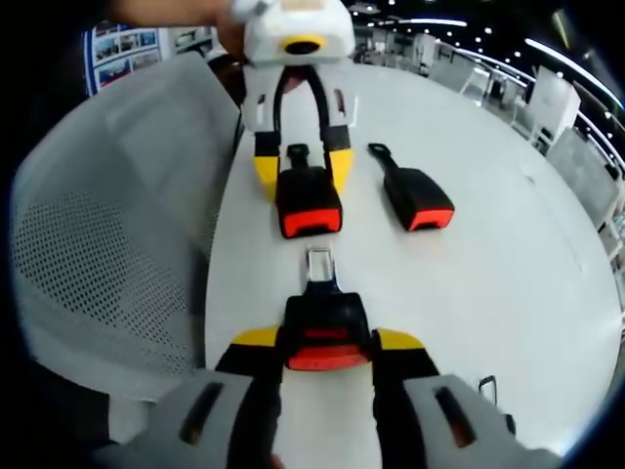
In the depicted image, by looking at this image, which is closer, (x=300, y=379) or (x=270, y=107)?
(x=300, y=379)

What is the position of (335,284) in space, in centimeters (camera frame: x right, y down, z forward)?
(1.2, 3.2, 13.8)

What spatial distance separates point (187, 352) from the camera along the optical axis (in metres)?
0.117

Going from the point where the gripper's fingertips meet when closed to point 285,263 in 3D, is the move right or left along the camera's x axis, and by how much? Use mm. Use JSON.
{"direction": "left", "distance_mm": 29}

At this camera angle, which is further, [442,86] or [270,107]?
[442,86]

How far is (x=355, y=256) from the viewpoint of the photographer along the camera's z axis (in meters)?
0.162

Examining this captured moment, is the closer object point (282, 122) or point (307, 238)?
point (307, 238)

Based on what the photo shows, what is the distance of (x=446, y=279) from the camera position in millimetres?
146

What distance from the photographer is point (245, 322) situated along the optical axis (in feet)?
0.425

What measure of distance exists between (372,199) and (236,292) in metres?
0.151

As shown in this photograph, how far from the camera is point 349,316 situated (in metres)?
0.110

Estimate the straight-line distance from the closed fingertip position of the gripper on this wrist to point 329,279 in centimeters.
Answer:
3.7

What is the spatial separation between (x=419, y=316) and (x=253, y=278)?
12.8 centimetres

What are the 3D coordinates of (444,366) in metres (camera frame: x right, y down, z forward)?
(0.090, 0.092, 0.105)

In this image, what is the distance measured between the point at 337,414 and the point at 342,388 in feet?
0.064

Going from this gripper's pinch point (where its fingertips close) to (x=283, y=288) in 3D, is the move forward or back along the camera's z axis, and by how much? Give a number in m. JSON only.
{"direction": "forward", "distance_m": 0.021}

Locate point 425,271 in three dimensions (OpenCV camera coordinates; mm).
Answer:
(88, 27, 152)

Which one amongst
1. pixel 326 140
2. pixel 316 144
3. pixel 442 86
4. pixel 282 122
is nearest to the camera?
pixel 326 140

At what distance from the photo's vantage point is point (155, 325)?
0.344ft

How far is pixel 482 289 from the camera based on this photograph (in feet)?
0.450

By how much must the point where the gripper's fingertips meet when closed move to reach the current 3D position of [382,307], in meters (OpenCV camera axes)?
(0.042, -0.012, 0.011)

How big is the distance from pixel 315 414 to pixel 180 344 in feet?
0.362

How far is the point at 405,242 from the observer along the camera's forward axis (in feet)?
0.554

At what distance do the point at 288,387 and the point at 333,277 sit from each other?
0.082 metres

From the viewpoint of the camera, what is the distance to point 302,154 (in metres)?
0.238

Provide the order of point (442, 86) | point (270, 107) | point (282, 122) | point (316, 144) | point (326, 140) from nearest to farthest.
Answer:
1. point (270, 107)
2. point (326, 140)
3. point (316, 144)
4. point (282, 122)
5. point (442, 86)

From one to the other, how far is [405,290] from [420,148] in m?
0.243
